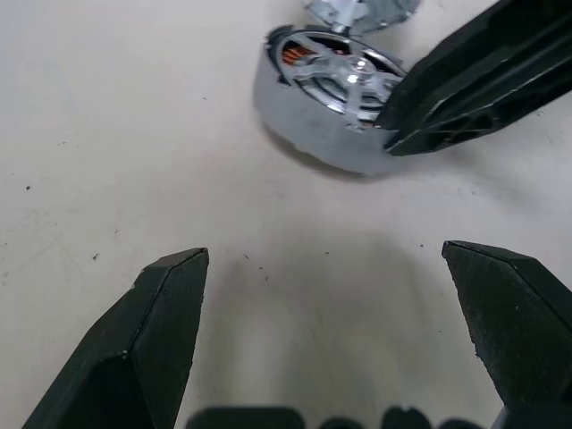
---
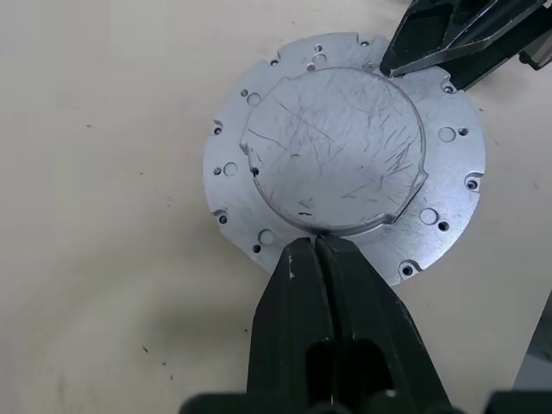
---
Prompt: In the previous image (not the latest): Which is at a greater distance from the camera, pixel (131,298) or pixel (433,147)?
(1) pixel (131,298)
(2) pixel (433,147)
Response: 2

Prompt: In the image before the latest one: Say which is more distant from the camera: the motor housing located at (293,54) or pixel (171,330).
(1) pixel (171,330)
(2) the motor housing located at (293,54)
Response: 2

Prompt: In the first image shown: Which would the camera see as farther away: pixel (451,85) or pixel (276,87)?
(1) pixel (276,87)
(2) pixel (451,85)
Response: 1

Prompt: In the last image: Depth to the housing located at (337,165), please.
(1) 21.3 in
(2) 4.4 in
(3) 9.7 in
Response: 2

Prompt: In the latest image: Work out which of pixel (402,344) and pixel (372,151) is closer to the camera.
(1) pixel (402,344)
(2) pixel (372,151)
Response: 1

